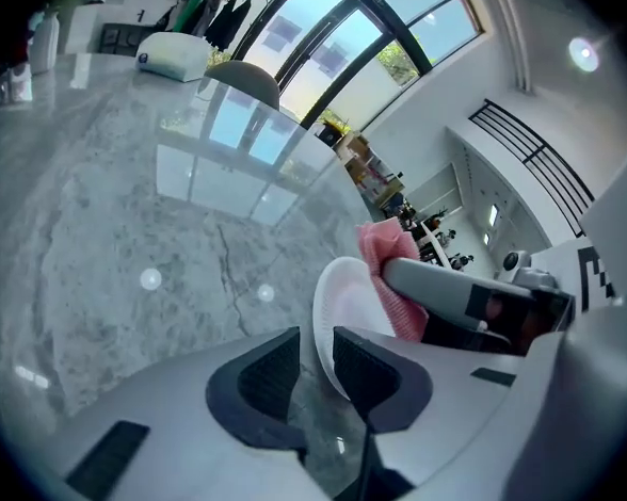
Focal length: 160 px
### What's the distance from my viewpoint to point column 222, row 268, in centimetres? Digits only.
9.3

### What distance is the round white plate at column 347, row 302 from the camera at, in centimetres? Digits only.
15.3

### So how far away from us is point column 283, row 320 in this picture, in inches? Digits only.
4.0

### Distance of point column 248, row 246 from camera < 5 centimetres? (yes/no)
no

